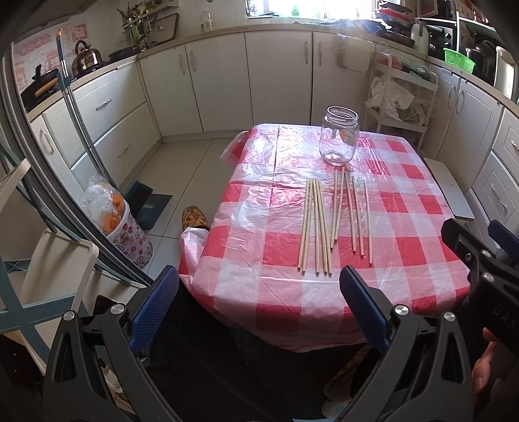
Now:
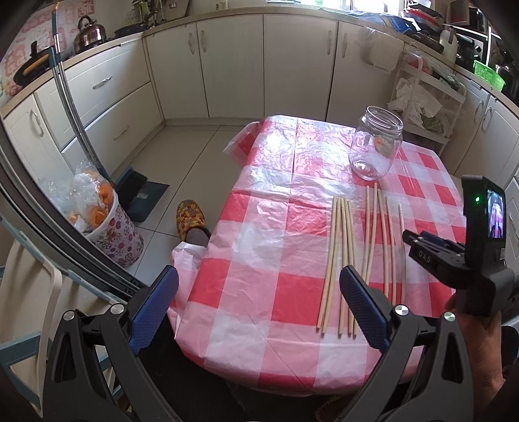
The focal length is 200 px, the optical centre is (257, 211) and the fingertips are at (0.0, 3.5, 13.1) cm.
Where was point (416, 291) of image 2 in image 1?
[383, 243]
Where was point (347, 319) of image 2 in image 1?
[322, 262]
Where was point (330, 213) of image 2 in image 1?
[304, 190]
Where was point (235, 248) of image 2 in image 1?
[233, 218]
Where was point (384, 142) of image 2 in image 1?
[349, 134]
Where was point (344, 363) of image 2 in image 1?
[324, 296]
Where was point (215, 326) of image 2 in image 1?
[221, 270]
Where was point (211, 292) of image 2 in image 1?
[217, 248]
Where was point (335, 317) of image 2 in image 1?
[312, 261]
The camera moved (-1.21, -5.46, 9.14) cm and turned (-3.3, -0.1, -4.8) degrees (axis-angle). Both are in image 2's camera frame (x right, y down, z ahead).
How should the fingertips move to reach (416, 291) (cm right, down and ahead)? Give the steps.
In image 1: (383, 243)
Lens distortion: too large to triangulate
Estimated depth ≈ 19.0 cm
Right of the camera ≈ 21.4 cm
Down from the camera ≈ 10.8 cm
Offset = (right, down, depth) − fingertips = (21.4, 10.8, 19.0) − (0.0, 3.5, 13.1) = (21.4, 7.3, 5.9) cm
Between the fingers? no
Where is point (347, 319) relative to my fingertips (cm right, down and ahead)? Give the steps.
In image 1: (322, 262)
Lens distortion: too large to triangulate
Estimated depth ≈ 18.1 cm
Right of the camera ≈ 9.9 cm
Down from the camera ≈ 12.0 cm
Offset = (right, down, depth) − fingertips = (9.9, 12.0, 18.1) − (0.0, 3.5, 13.1) = (9.9, 8.5, 5.0) cm
Between the fingers? no
